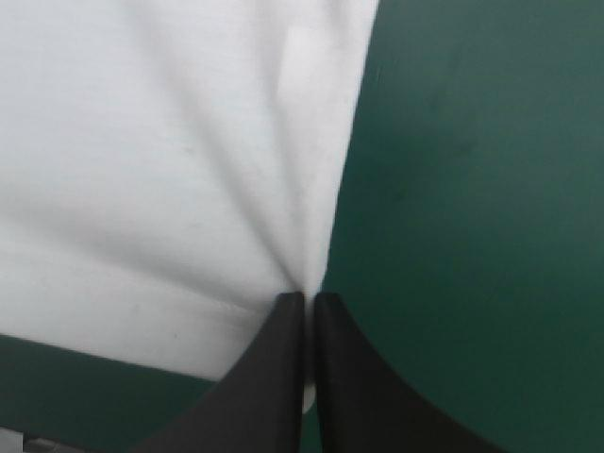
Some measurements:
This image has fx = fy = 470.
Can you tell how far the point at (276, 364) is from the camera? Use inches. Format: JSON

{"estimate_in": 3.3}

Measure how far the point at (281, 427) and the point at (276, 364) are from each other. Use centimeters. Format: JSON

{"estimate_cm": 1.8}

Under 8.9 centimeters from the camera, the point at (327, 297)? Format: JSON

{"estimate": false}

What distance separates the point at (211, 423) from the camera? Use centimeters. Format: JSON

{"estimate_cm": 6.6}

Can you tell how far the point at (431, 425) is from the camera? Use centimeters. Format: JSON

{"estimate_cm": 6.6}

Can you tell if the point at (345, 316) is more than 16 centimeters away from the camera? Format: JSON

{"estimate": false}

